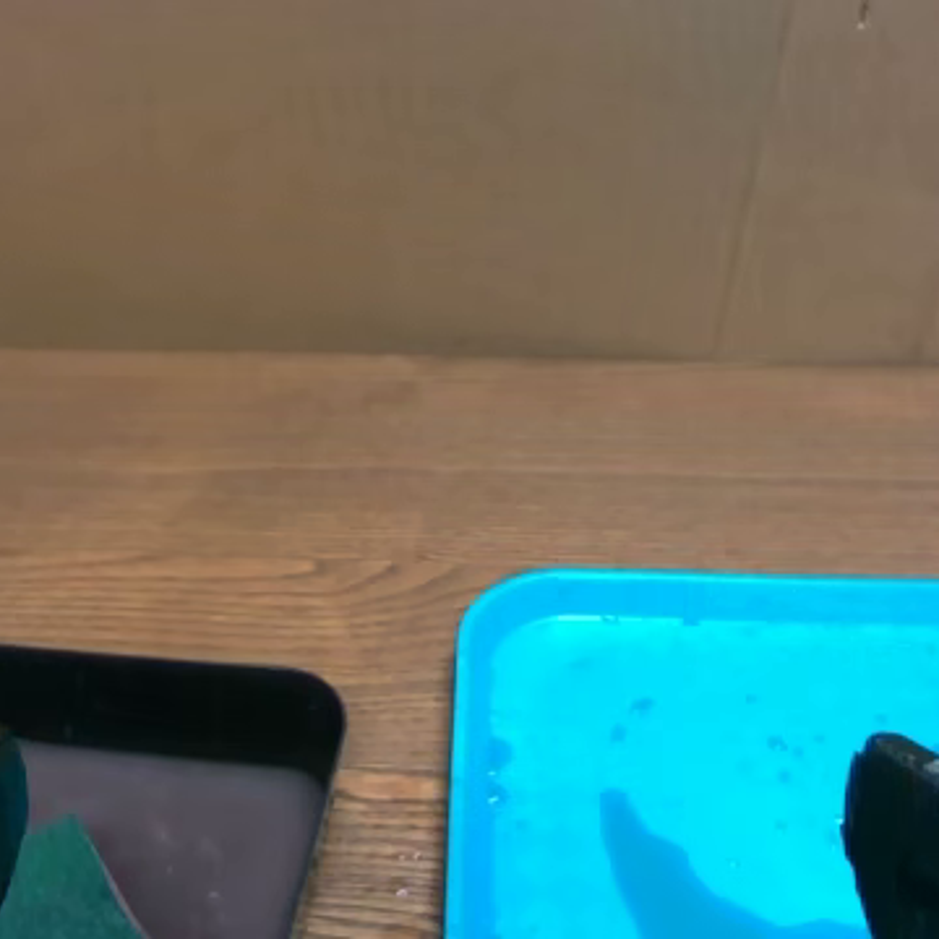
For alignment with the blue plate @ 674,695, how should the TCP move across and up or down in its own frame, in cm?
Right by 9.3 cm, down by 15.0 cm.
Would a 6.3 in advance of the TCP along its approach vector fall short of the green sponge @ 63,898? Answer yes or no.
No.
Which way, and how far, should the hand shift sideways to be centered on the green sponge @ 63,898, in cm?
Left by 9.9 cm.
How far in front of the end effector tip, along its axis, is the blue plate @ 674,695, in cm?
18.6 cm.
